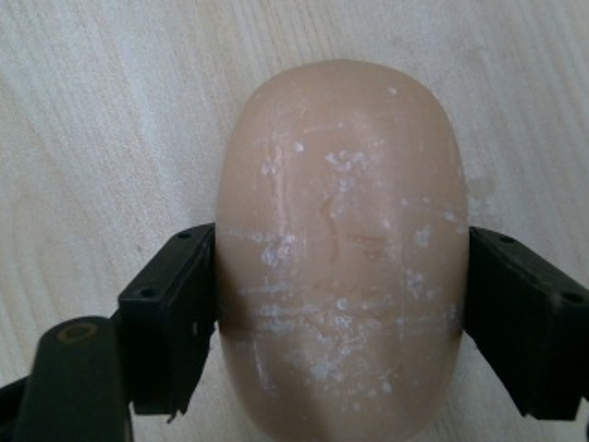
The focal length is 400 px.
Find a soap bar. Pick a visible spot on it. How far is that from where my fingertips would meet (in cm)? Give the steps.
Where the fingertips would meet: pixel (331, 244), depth ≈ 11.2 cm
Soap bar: pixel (341, 214), depth ≈ 7.1 cm
Forward = object depth - fingertip depth = 7.1 - 11.2 = -4.1 cm
Right of the fingertips ≈ -0.1 cm
Down from the fingertips ≈ -0.8 cm
Straight-line distance = √(forward² + right² + down²) = √((-4.1)² + (-0.1)² + (-0.8)²) = 4.2 cm
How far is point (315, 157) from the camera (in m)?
0.072
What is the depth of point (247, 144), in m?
0.077
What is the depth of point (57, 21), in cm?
10.6
